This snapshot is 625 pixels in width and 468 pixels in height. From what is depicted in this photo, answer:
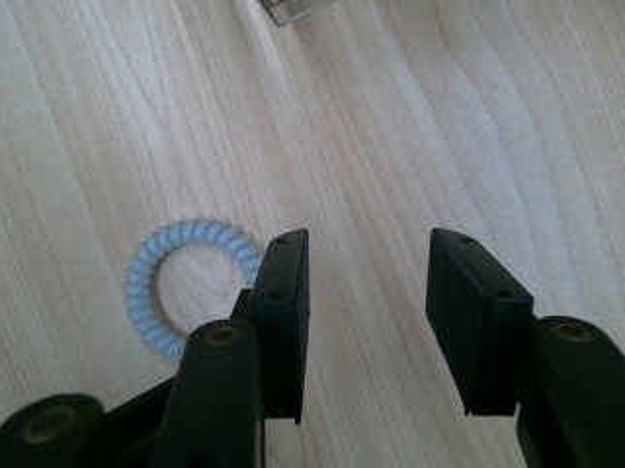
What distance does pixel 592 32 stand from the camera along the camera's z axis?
15.2 cm

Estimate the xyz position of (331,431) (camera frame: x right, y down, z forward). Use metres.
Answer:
(0.007, 0.075, 0.160)

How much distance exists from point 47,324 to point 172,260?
5.3cm

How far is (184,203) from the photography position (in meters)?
0.159

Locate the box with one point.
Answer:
[295,10]

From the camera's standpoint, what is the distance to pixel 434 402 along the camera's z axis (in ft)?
0.521

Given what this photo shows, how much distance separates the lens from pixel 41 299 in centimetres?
16.2

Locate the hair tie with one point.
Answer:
(155, 293)

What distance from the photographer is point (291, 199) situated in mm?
158

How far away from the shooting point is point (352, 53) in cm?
15.5

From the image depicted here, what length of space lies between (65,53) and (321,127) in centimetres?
9.7

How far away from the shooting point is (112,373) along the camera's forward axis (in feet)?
0.531

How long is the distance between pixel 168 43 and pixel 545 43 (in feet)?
0.457

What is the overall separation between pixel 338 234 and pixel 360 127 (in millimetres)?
40

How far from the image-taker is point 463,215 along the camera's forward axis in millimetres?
156

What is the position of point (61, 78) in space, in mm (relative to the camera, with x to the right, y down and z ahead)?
(-92, -57, 159)
